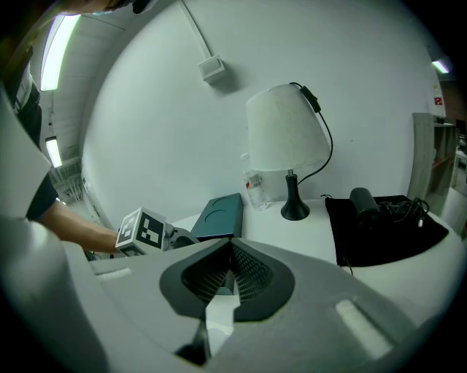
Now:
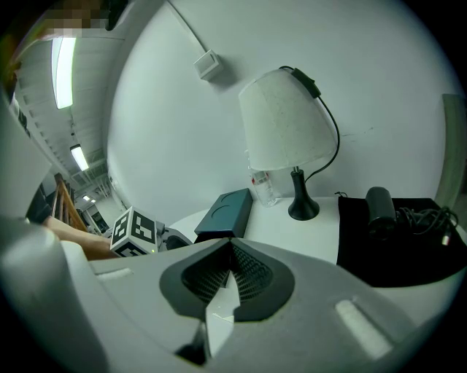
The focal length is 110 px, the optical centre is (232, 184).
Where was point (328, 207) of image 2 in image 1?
[317, 208]
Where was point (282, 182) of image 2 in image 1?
[272, 187]
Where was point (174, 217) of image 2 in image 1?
hidden
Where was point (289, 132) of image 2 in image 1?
[296, 138]
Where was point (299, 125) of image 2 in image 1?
[304, 133]
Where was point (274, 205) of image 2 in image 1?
[266, 209]
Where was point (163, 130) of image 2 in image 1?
[152, 128]
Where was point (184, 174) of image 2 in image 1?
[170, 177]
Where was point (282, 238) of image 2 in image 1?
[281, 238]
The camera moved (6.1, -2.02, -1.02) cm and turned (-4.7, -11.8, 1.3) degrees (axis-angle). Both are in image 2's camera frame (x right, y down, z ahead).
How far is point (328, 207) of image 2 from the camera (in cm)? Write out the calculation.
Same point in image 1: (317, 208)
Lens distortion: too large to triangulate
Depth by eye ~ 26.7 cm
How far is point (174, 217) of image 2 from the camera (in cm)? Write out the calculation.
Same point in image 1: hidden, so can't triangulate
Depth by eye ~ 97.9 cm
